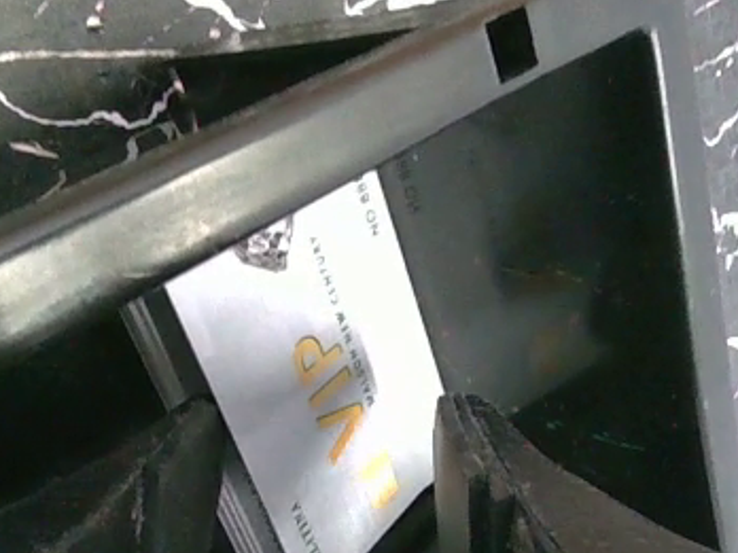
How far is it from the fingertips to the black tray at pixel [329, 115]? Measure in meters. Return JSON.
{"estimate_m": 0.080}
